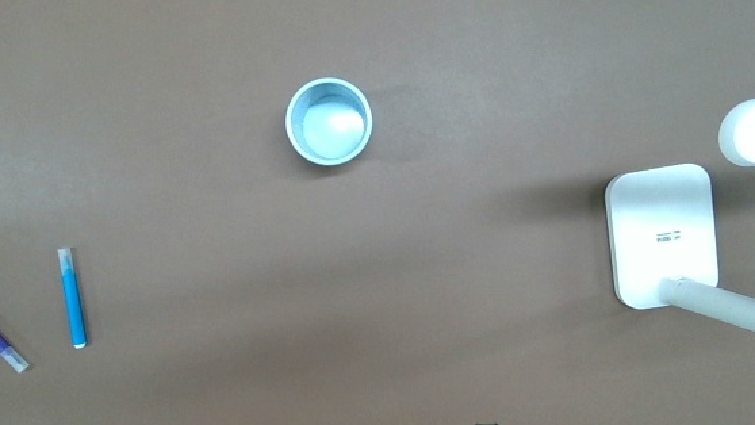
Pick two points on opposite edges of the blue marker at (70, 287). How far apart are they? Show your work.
Real size: about 13.2 cm
Opposite edges: (63, 248), (81, 348)
Size in the image = sqrt((81 - 63)^2 + (348 - 248)^2) = 102 px
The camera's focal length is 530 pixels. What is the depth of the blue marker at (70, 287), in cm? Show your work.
Distance from the camera = focal length * real size / size in the image = 530 * 13.2 / 102 = 68.6 cm
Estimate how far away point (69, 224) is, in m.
0.669
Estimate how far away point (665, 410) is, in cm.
67.0
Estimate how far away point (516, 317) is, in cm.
66.2
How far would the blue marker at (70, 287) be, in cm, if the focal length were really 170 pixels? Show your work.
Distance from the camera = focal length * real size / size in the image = 170 * 13.2 / 102 = 22.0 cm
